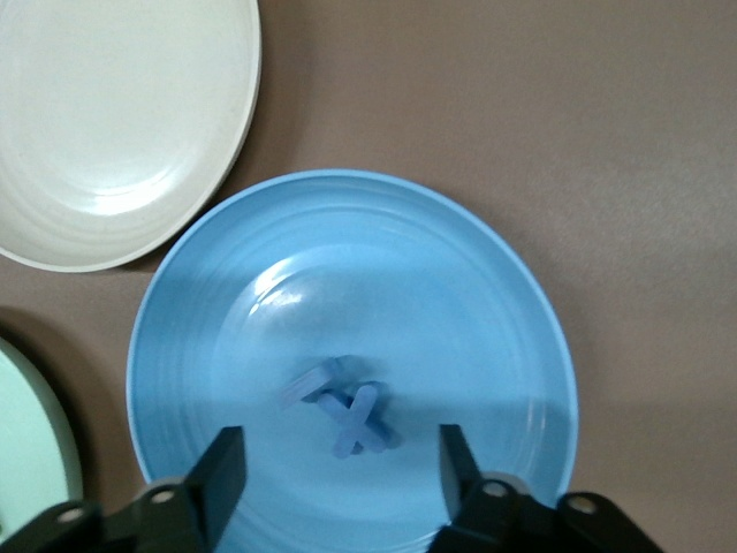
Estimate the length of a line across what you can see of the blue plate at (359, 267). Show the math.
True size ~ 19.4 cm
Opposite edges: (129, 361), (570, 361)
Size in the image = 570 - 129 = 441 px
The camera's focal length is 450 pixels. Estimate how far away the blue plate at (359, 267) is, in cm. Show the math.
Distance from the camera = focal length * true size / size in the image = 450 * 19.4 / 441 = 19.8 cm
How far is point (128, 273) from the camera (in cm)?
23.9
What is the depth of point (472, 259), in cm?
18.6
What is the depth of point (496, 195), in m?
0.197
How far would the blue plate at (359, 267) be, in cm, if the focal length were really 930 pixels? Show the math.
Distance from the camera = focal length * true size / size in the image = 930 * 19.4 / 441 = 40.9 cm
